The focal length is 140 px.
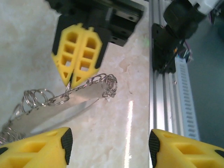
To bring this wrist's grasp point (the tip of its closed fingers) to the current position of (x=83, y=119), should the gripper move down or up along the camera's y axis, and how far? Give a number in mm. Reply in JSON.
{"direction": "down", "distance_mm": 35}

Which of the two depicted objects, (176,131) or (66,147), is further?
(176,131)

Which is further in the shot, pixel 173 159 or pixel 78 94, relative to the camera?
pixel 78 94

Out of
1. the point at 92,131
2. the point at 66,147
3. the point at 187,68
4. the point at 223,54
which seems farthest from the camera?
the point at 223,54

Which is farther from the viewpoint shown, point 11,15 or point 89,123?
point 11,15

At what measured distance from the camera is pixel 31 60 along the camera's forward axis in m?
0.315

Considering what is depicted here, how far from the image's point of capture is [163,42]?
0.402 metres

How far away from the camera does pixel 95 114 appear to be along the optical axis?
0.960 ft

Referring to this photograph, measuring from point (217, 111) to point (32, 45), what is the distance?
1.697ft

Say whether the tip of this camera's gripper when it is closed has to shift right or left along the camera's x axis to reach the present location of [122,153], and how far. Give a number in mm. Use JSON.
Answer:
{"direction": "right", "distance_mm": 26}

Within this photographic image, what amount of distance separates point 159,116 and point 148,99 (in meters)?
0.048

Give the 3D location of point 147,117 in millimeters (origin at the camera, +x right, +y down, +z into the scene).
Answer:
(88, 74, 318)

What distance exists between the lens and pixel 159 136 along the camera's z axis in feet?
0.257

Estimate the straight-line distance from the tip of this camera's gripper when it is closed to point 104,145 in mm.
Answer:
194

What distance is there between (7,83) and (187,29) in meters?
0.415

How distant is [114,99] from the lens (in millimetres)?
319

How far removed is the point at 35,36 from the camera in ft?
1.139

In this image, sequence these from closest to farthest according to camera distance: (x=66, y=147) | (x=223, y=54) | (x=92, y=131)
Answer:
(x=66, y=147)
(x=92, y=131)
(x=223, y=54)

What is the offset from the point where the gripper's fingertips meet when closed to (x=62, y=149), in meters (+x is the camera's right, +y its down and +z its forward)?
(-0.028, 0.003, -0.014)

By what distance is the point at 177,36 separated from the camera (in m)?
0.361

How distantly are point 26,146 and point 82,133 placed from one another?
21.0cm

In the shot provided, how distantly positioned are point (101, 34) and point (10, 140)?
161mm

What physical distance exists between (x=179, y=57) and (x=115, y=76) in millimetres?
238

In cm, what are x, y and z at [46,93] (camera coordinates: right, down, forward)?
(-13.2, 1.8, 28.9)

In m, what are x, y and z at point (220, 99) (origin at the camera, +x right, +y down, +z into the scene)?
(0.324, 0.042, 0.399)

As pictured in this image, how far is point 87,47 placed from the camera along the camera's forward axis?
0.135m

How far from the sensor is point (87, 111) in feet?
0.954
